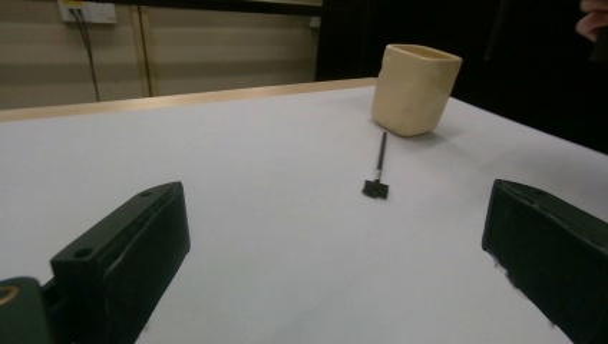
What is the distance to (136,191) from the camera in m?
0.268

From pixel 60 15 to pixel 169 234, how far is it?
4.711 ft

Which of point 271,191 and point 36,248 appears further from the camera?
point 271,191

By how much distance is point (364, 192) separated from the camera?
1.011ft

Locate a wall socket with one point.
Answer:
(88,12)

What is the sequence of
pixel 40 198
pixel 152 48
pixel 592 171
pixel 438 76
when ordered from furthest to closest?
pixel 152 48 > pixel 592 171 > pixel 438 76 > pixel 40 198

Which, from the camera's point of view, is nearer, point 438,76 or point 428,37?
point 438,76

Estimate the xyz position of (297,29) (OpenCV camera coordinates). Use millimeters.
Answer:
(-40, -803, 1738)

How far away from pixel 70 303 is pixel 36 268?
19.1 centimetres

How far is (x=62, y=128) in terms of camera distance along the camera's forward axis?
1.113 feet

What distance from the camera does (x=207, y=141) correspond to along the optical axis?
1.172 feet

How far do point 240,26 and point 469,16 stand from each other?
1019mm

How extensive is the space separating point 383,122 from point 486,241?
0.377 m

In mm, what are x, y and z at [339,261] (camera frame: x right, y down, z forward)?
(26, 66, 232)

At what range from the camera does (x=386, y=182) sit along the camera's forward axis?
333 mm

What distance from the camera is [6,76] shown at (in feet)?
3.584

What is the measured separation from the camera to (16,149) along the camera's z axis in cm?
29.5

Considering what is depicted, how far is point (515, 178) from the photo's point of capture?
38.0 centimetres
